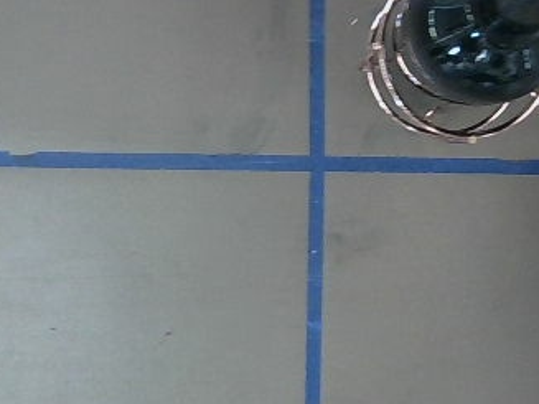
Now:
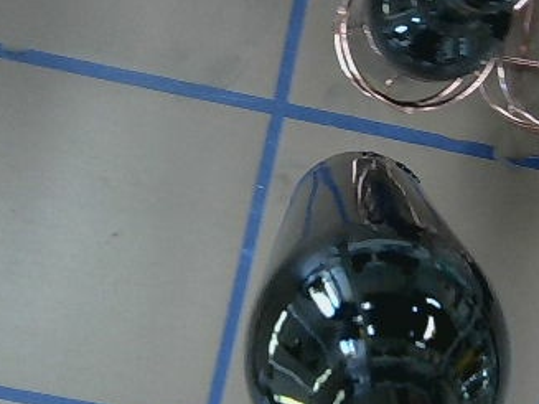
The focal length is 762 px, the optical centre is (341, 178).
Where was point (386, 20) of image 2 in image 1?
[436, 44]
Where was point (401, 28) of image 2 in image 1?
[454, 50]
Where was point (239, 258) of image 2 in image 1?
[304, 333]
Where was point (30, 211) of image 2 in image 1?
[71, 326]
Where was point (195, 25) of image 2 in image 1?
[211, 93]
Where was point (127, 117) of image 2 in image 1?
[157, 205]
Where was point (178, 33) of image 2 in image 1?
[195, 105]
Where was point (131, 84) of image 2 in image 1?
[154, 169]
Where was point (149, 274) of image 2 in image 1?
[210, 370]
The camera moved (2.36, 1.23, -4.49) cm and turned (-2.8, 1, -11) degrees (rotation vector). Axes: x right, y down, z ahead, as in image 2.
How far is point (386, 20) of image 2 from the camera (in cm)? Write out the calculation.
Match in image 1: (436, 44)
Lens distortion: small
With the camera's turn undone = (436, 44) rotated by (2.8, -1, 11) degrees = (451, 25)
Parallax in x = 451 - 386 = 65 px
Pixels from centre = 451 - 341 = 110 px
Depth = (focal length * move right - pixels from centre * move ahead) / parallax = (762 * 2.36 - 110 * (-4.49)) / 65 = (1798.32 - (-493.9)) / 65 = 2292.22 / 65 = 35.3 cm
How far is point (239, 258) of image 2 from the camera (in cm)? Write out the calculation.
Match in image 1: (304, 333)
Lens distortion: small
With the camera's turn undone = (304, 333) rotated by (2.8, -1, 11) degrees = (266, 284)
Parallax in x = 266 - 239 = 27 px
Pixels from centre = 266 - 341 = -75 px
Depth = (focal length * move right - pixels from centre * move ahead) / parallax = (762 * 2.36 - (-75) * (-4.49)) / 27 = (1798.32 - 336.75) / 27 = 1461.57 / 27 = 54.1 cm
